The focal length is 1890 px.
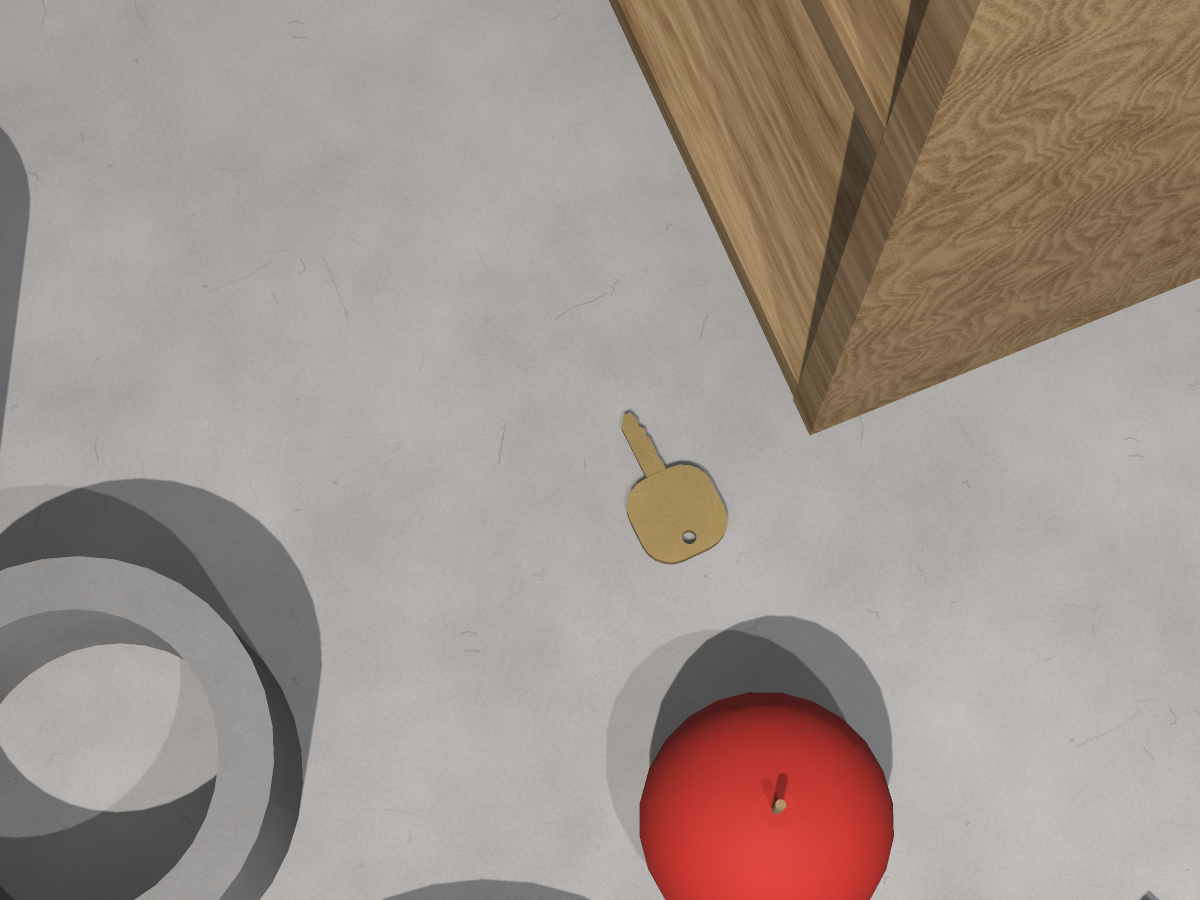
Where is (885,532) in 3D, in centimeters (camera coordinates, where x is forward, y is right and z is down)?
(52.5, 7.9, 2.3)

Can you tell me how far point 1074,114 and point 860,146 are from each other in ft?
0.588

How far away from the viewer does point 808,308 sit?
531 mm

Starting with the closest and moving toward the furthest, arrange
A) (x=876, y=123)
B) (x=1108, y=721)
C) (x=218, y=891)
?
1. (x=876, y=123)
2. (x=218, y=891)
3. (x=1108, y=721)

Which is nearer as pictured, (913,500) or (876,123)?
(876,123)

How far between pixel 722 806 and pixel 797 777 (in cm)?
1.9

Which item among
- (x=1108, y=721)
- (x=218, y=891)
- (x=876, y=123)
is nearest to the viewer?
(x=876, y=123)

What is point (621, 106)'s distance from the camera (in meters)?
0.561

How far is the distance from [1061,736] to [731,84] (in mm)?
207

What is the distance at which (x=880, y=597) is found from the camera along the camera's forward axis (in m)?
0.520

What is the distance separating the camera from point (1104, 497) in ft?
1.733

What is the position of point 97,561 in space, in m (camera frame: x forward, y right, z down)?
(0.473, -0.126, 0.028)

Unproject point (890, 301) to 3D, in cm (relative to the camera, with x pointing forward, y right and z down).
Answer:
(43.9, 6.7, -3.4)

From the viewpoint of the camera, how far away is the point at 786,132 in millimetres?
546

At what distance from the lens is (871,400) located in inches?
20.60

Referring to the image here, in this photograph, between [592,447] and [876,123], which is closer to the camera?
[876,123]

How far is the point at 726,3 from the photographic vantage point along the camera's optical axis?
558mm

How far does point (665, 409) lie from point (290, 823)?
6.04 inches

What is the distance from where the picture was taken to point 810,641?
51.7cm

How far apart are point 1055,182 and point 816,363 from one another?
10.4 centimetres

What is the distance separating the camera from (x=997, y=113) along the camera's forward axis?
35.0cm

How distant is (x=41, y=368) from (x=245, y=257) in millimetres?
66
